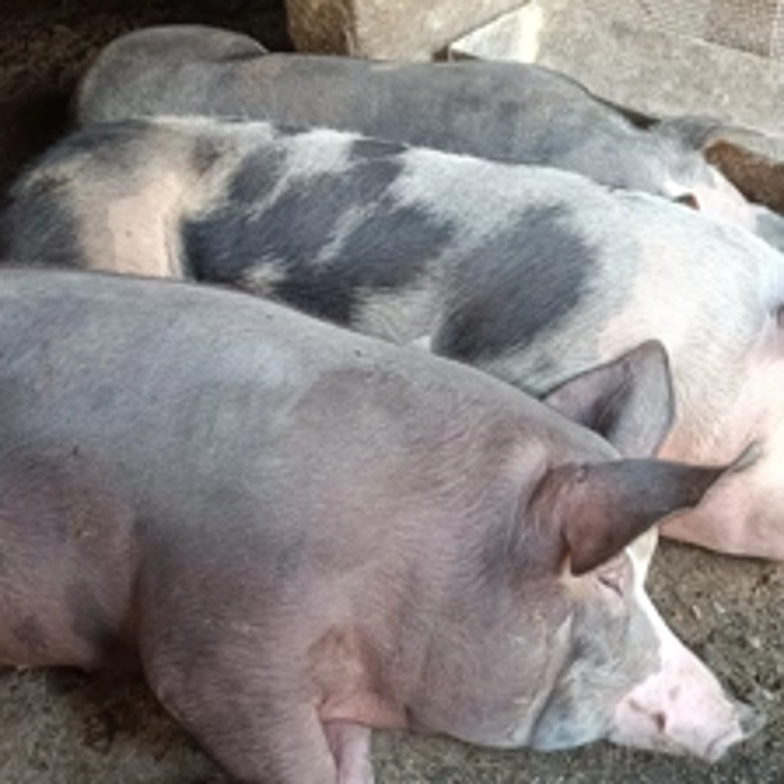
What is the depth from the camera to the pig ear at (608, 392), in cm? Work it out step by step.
Edges: (542, 399), (674, 399)
Actual size across the line of sight ≈ 13.7 cm
Apparent size = 674 - 542 = 132 px
Focal length ≈ 970 px
Depth = focal length × actual size / apparent size = 970 × 13.7 / 132 = 100.7 cm
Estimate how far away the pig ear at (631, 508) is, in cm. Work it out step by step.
Edges: (559, 570), (717, 467)
Actual size across the line of sight ≈ 17.7 cm
Apparent size = √((717 - 559)² + (570 - 467)²) = 189 px
Depth = focal length × actual size / apparent size = 970 × 17.7 / 189 = 90.8 cm
